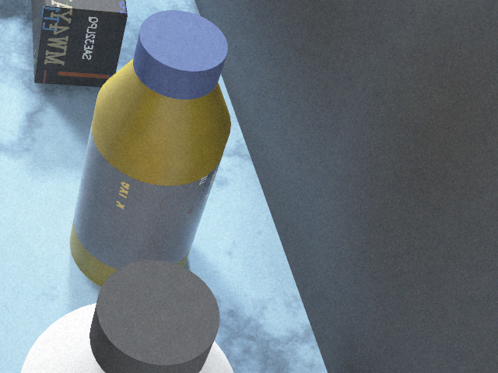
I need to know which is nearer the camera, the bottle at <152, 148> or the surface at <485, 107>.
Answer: the surface at <485, 107>
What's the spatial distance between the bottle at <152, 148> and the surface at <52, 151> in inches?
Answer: 4.4 in
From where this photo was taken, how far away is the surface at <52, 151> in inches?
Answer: 17.4 in
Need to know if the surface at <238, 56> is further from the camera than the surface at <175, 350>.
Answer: yep
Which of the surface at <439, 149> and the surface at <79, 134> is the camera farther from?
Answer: the surface at <79, 134>
